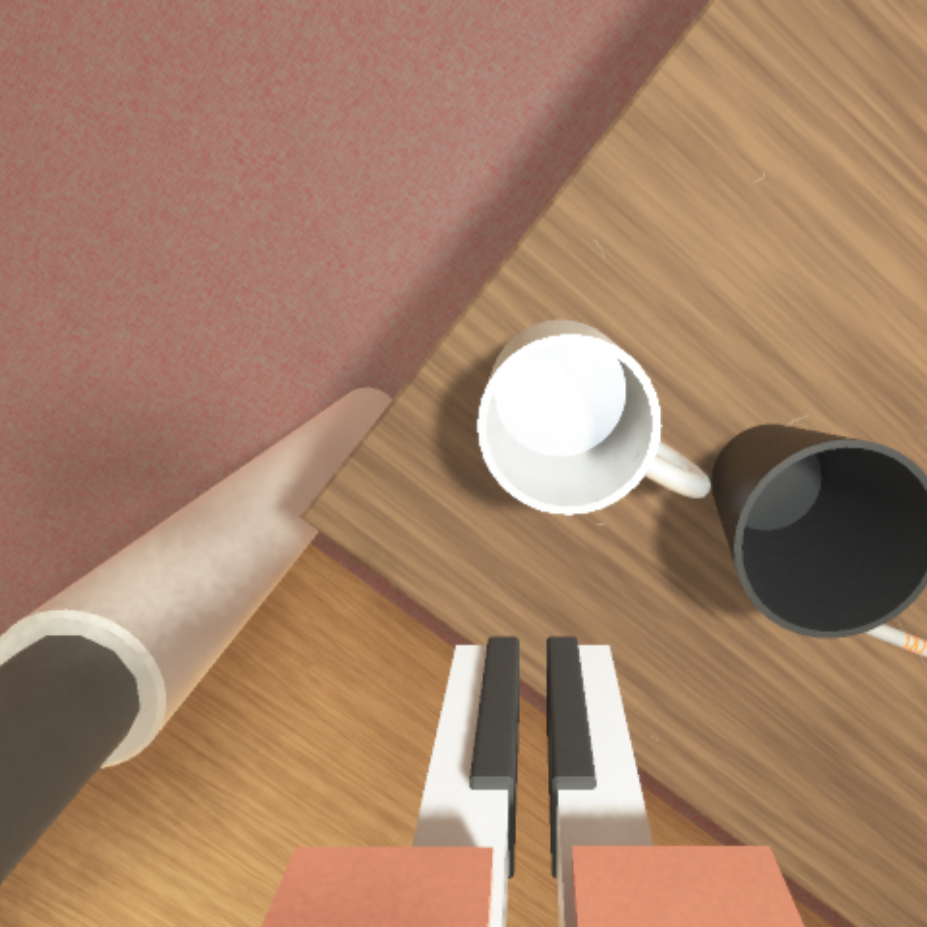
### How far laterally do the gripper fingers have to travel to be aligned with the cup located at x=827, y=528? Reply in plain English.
The left/right gap between the gripper fingers and the cup located at x=827, y=528 measures 14.0 centimetres to the right.

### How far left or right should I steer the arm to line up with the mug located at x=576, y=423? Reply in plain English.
The lateral offset of the mug located at x=576, y=423 from the gripper fingertips is 2.1 centimetres to the right.

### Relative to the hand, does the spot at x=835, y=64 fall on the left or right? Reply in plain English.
Compared with the jaws, the spot at x=835, y=64 is off to the right.

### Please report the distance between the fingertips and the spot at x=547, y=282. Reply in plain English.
The gap from the gripper tips to the spot at x=547, y=282 is around 25.6 centimetres.

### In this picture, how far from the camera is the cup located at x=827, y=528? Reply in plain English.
The camera is separated from the cup located at x=827, y=528 by 36.3 centimetres.

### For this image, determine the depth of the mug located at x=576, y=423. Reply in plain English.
From where the picture was taken, the mug located at x=576, y=423 is about 37.0 centimetres away.

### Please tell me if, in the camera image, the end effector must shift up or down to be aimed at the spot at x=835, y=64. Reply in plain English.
To face the spot at x=835, y=64 head-on, the arm should shift in its camera frame up.

